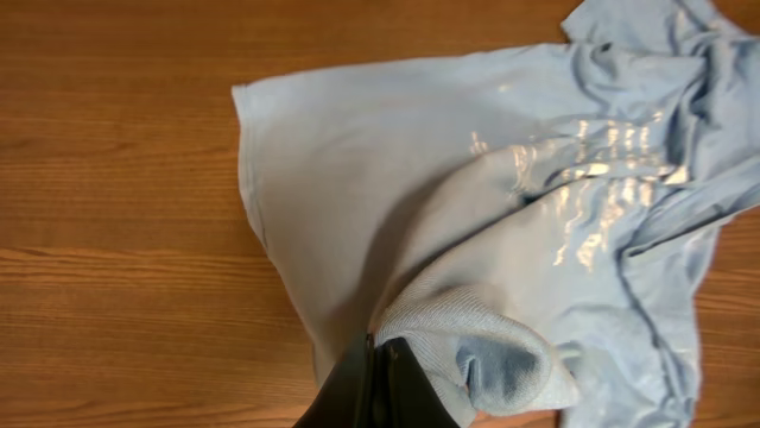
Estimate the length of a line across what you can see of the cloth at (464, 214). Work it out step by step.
True span ≈ 53.9 cm
Endpoints: (248, 214), (734, 214)
Span in pixels = 734 - 248 = 486 px
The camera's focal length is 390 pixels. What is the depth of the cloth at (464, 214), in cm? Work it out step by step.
Depth = focal length * true span / span in pixels = 390 * 53.9 / 486 = 43.3 cm
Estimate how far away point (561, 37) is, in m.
0.45
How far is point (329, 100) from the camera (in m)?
0.42
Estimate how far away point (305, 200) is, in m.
0.41
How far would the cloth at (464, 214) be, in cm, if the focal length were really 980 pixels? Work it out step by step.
Depth = focal length * true span / span in pixels = 980 * 53.9 / 486 = 108.7 cm
